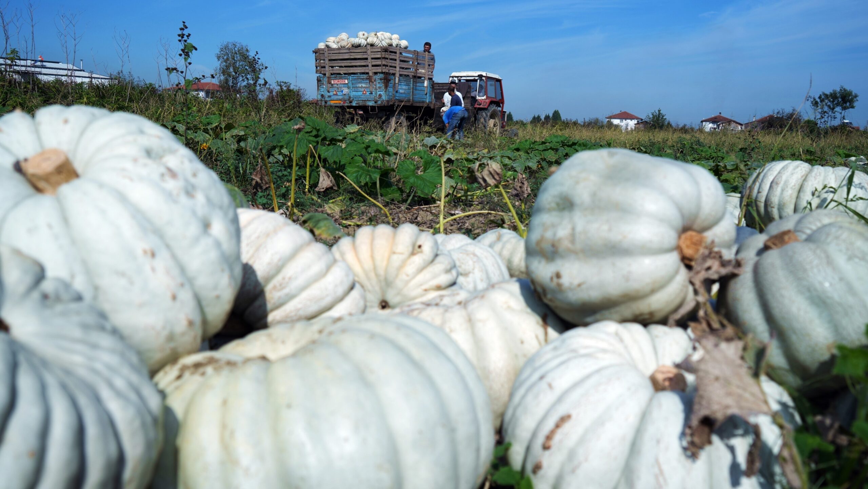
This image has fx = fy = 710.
Query: the dried brown leaf at [721, 390] how wide
a) 0.227 meters
b) 0.147 meters
Result: b)
Query: width check, the white pumpkin at [622, 235] vs 0.19 meters: is it wider
a) Yes
b) No
Result: a)
